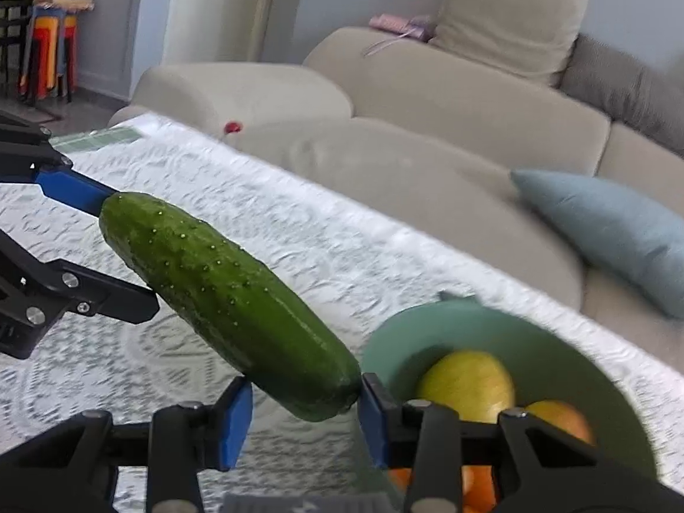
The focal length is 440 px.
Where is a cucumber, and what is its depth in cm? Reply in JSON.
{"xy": [225, 293], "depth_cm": 13.4}
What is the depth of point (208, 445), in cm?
9.2
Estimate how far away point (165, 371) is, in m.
0.29
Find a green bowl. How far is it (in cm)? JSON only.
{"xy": [546, 370], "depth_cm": 27.0}
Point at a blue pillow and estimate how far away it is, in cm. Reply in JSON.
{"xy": [618, 229], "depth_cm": 58.5}
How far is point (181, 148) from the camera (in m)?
0.67
